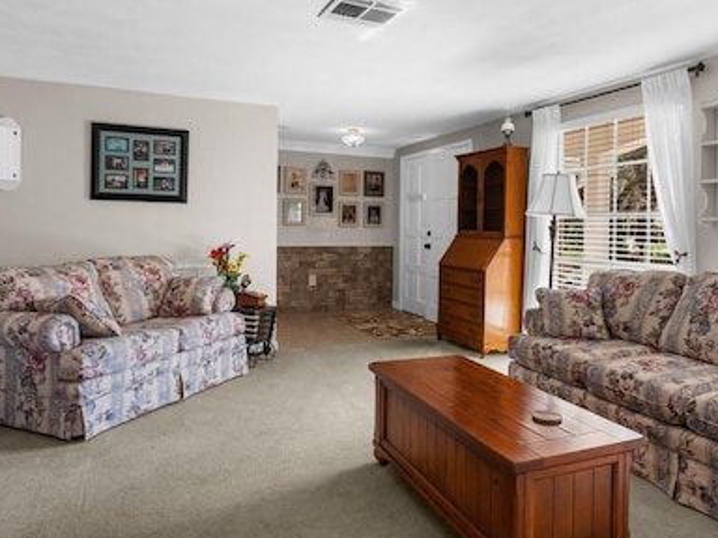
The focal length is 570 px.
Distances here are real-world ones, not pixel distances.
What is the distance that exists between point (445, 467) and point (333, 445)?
1054mm

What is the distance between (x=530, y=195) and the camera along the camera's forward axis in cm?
524

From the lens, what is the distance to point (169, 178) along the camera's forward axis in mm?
5075

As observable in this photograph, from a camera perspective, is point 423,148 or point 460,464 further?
point 423,148

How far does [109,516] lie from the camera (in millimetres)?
2517

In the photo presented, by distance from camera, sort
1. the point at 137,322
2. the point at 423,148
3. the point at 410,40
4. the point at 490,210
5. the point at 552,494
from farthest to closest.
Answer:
the point at 423,148
the point at 490,210
the point at 137,322
the point at 410,40
the point at 552,494

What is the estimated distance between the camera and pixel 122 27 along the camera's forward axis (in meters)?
3.40

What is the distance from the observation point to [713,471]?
91.8 inches

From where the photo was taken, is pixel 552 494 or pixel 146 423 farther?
pixel 146 423

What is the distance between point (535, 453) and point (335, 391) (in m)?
2.52

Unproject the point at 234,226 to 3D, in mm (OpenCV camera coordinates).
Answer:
(-1113, -395, 5352)

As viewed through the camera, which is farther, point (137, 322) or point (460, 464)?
point (137, 322)

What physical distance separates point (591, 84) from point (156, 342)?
3.71m

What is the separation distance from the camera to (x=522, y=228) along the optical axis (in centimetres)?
529

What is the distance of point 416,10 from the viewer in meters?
2.93

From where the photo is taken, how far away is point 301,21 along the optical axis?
3.17m

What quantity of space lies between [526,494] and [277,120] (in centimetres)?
468

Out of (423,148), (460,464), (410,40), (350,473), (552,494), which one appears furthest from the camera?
(423,148)

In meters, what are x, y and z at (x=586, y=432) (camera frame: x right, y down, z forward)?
(0.82, 0.58, 2.02)

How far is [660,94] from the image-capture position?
375cm

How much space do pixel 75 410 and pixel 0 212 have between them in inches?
85.3

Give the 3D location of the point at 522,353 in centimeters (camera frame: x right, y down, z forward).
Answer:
(106, 54, 366)

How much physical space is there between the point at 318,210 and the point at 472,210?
2.77 metres
